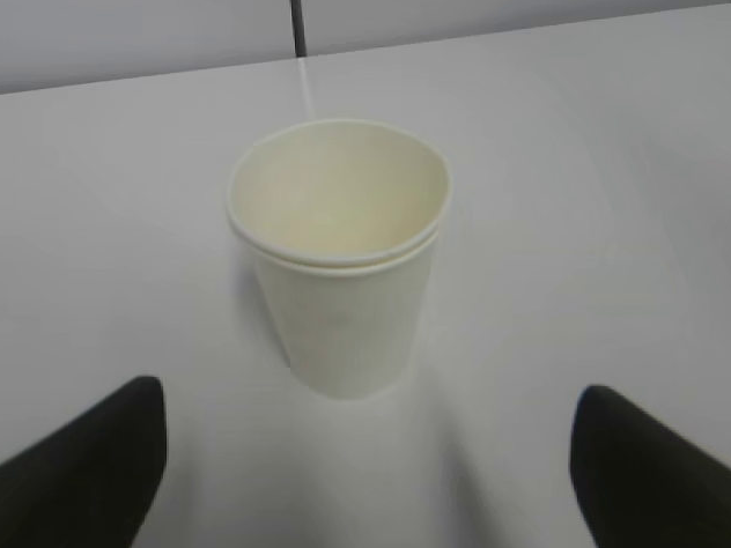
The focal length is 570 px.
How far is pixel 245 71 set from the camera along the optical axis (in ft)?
1.292

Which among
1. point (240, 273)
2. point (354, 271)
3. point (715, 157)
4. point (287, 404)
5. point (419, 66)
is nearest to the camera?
point (354, 271)

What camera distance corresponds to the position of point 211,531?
0.576 ft

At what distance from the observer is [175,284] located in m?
0.249

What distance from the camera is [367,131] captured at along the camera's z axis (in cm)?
18.9

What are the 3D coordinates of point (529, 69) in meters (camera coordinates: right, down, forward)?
(0.111, -0.139, 0.385)

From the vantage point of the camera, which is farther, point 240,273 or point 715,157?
point 715,157

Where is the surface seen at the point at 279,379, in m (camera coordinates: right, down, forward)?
(-0.032, 0.039, 0.213)

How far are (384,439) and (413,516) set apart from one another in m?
0.026

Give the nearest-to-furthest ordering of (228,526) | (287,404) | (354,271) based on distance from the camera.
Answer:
(354,271) < (228,526) < (287,404)

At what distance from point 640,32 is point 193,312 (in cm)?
38.3

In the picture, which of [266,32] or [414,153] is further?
[266,32]

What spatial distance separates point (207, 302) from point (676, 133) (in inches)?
10.81

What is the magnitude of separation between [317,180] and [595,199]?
0.525ft

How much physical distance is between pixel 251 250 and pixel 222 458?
0.079 meters

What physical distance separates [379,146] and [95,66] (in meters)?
0.297

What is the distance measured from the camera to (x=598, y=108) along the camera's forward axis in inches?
13.70

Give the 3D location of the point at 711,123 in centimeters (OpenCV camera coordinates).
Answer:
(20.2, -8.8, 33.3)

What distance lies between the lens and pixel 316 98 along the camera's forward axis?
0.365 metres

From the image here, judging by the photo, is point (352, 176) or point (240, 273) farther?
point (240, 273)

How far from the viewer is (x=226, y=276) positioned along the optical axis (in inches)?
9.93

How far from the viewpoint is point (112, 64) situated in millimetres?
395

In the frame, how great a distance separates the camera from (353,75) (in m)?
0.385
